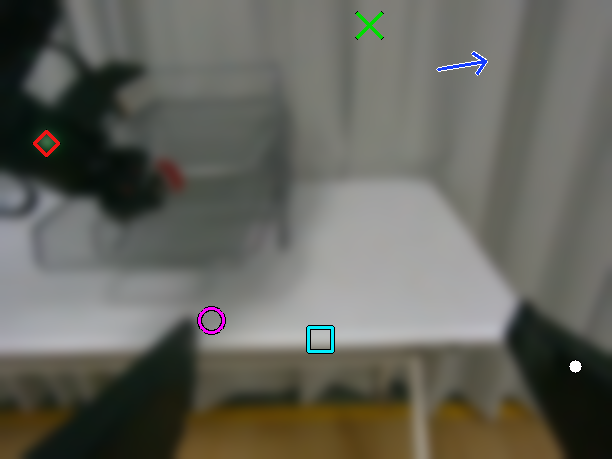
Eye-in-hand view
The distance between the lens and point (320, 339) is 452 millimeters.
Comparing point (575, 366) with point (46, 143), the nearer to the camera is point (575, 366).
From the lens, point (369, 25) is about 664 millimeters away.
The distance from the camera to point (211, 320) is 481 millimeters.
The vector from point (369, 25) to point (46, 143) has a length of 573 millimeters.
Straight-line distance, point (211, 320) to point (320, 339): 140 millimeters.
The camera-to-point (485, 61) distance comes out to 654 millimeters.
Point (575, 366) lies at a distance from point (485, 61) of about 710 millimeters.
